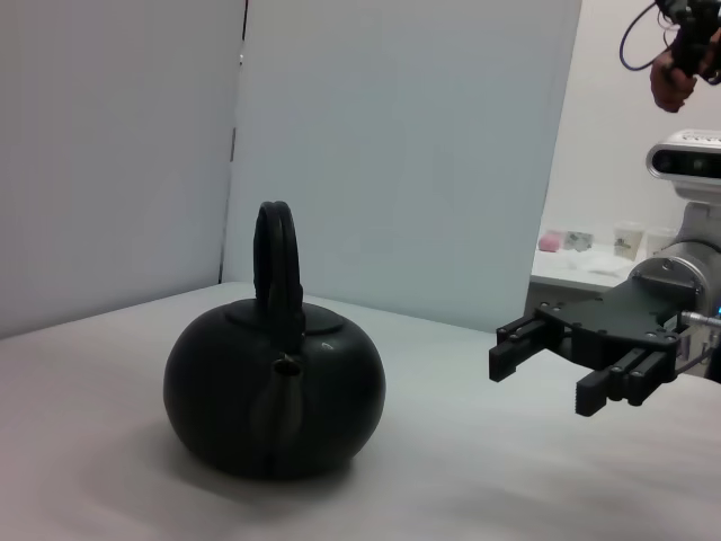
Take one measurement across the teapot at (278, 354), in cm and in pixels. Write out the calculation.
True size ≈ 11.7 cm
Edges: (209, 311), (379, 418)
Size in the image = √((379 − 209)² + (418 − 311)²) = 201 px
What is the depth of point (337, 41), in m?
0.831
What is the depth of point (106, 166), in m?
0.672
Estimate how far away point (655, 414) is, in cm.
59.6
